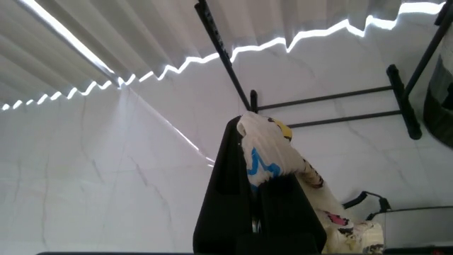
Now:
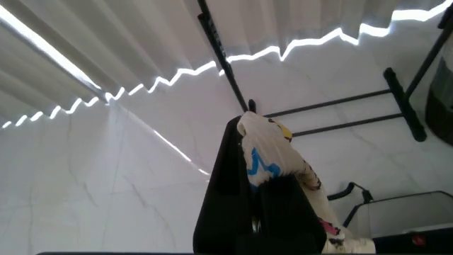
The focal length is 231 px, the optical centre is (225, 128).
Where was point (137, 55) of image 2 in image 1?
[148, 42]
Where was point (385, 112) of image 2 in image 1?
[384, 108]
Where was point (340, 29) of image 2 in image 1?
[347, 20]
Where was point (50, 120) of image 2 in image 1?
[67, 100]
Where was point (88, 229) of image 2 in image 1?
[95, 202]
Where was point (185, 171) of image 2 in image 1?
[186, 155]
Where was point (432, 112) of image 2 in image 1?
[429, 111]
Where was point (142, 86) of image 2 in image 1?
[152, 73]
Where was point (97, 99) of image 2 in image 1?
[110, 83]
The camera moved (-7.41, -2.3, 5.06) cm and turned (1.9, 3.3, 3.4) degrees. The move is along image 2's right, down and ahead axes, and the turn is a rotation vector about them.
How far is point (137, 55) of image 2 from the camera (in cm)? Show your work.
In image 1: (148, 42)
Lens distortion: small
Corrected for the turn = (148, 42) rotated by (-1.9, -3.3, -3.4) degrees = (129, 54)
Shift in x = 129 − 137 = -8 px, too small to triangulate
Estimated depth ≈ 140.5 cm
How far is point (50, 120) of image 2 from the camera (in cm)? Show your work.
In image 1: (67, 100)
Lens distortion: small
Corrected for the turn = (67, 100) rotated by (-1.9, -3.3, -3.4) degrees = (46, 117)
Shift in x = 46 − 50 = -4 px, too small to triangulate
Estimated depth ≈ 178.1 cm
